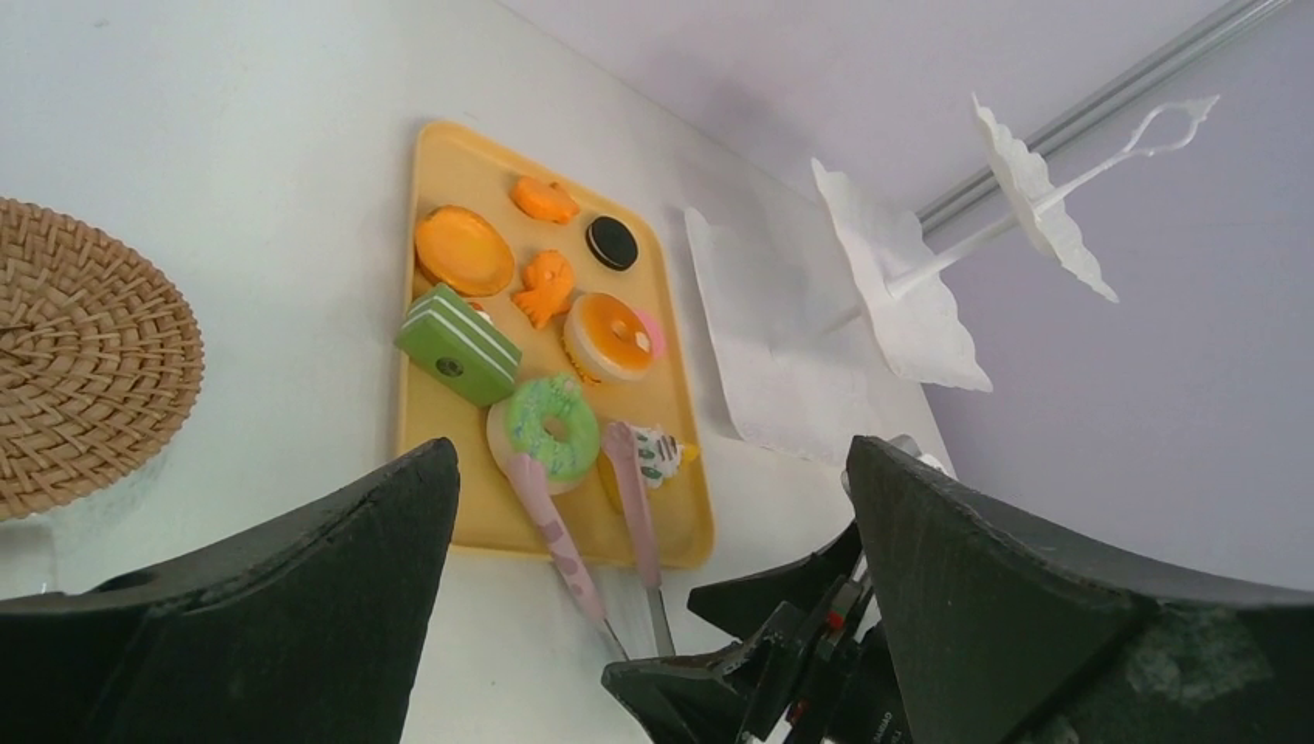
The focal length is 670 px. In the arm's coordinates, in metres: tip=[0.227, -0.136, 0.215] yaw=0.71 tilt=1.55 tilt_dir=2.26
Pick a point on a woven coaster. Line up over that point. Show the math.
Woven coaster: pixel (103, 360)
Going straight down, the gripper lands at: (319, 655)
Offset right in the image ≈ -0.108 m
Offset up in the image ≈ 0.044 m
Image right, in the arm's axes = (cos(yaw), sin(yaw)) = (cos(0.71), sin(0.71)) = (0.758, 0.652)
Image up, in the arm's axes = (-sin(yaw), cos(yaw)) = (-0.652, 0.758)
Move = offset right × image right + offset up × image up = -0.108 × (0.758, 0.652) + 0.044 × (-0.652, 0.758) = (-0.111, -0.037) m
New position = tip + move = (0.227, -0.136) + (-0.111, -0.037) = (0.116, -0.173) m
Distance to move = √((-0.111)² + (-0.037)²) = 0.117 m
Lined up before moving (within 0.02 m)? 0.117 ≥ 0.02, so no
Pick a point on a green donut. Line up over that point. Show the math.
Green donut: pixel (544, 399)
Going straight down, the gripper lands at: (319, 655)
Offset right in the image ≈ 0.072 m
Offset up in the image ≈ 0.148 m
Image right, in the arm's axes = (cos(yaw), sin(yaw)) = (cos(0.71), sin(0.71)) = (0.758, 0.652)
Image up, in the arm's axes = (-sin(yaw), cos(yaw)) = (-0.652, 0.758)
Move = offset right × image right + offset up × image up = 0.072 × (0.758, 0.652) + 0.148 × (-0.652, 0.758) = (-0.042, 0.159) m
New position = tip + move = (0.227, -0.136) + (-0.042, 0.159) = (0.185, 0.023) m
Distance to move = √((-0.042)² + 0.159²) = 0.164 m
Lined up before moving (within 0.02 m)? 0.164 ≥ 0.02, so no
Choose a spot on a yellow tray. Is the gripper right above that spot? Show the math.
Yellow tray: pixel (467, 169)
Going straight down, the gripper lands at: (319, 655)
Offset right in the image ≈ 0.000 m
Offset up in the image ≈ 0.330 m
Image right, in the arm's axes = (cos(yaw), sin(yaw)) = (cos(0.71), sin(0.71)) = (0.758, 0.652)
Image up, in the arm's axes = (-sin(yaw), cos(yaw)) = (-0.652, 0.758)
Move = offset right × image right + offset up × image up = 0.000 × (0.758, 0.652) + 0.330 × (-0.652, 0.758) = (-0.215, 0.250) m
New position = tip + move = (0.227, -0.136) + (-0.215, 0.250) = (0.012, 0.114) m
Distance to move = √((-0.215)² + 0.250²) = 0.330 m
Lined up (within 0.02 m)? 0.330 ≥ 0.02, so no
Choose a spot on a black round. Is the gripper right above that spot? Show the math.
Black round: pixel (614, 244)
Going straight down, the gripper lands at: (319, 655)
Offset right in the image ≈ 0.125 m
Offset up in the image ≈ 0.337 m
Image right, in the arm's axes = (cos(yaw), sin(yaw)) = (cos(0.71), sin(0.71)) = (0.758, 0.652)
Image up, in the arm's axes = (-sin(yaw), cos(yaw)) = (-0.652, 0.758)
Move = offset right × image right + offset up × image up = 0.125 × (0.758, 0.652) + 0.337 × (-0.652, 0.758) = (-0.125, 0.337) m
New position = tip + move = (0.227, -0.136) + (-0.125, 0.337) = (0.102, 0.201) m
Distance to move = √((-0.125)² + 0.337²) = 0.359 m
Lined up (within 0.02 m)? 0.359 ≥ 0.02, so no
